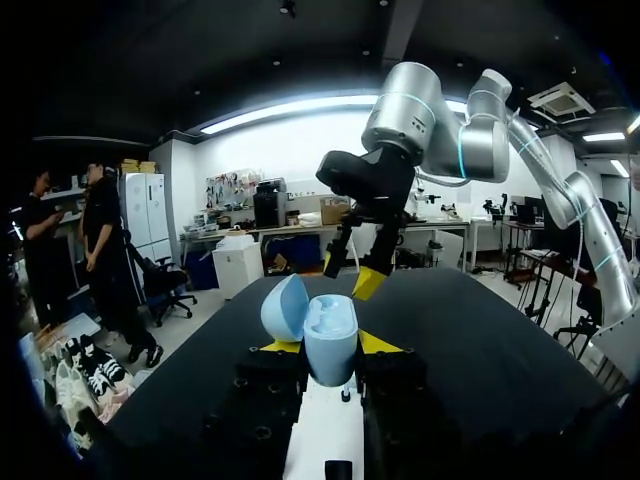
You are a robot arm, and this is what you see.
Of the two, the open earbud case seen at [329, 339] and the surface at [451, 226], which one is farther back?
The surface at [451, 226] is more distant.
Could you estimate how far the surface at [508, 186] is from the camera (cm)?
Close to 261.3 cm.
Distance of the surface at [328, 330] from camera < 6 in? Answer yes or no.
Yes.
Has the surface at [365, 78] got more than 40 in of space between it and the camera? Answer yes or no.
Yes.
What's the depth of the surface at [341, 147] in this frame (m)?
Close to 2.909 m.
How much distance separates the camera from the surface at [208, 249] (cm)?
The camera is 314.0 cm from the surface at [208, 249].
